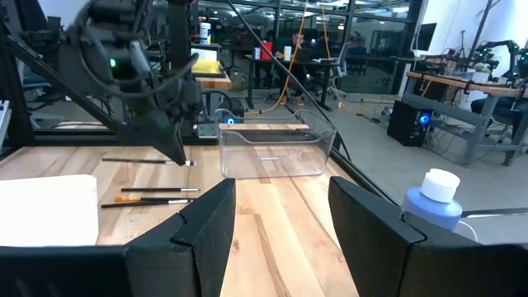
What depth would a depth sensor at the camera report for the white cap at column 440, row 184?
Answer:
9.6 inches.
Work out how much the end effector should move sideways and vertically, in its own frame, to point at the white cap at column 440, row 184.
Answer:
6.0 inches right, then 2.4 inches down.
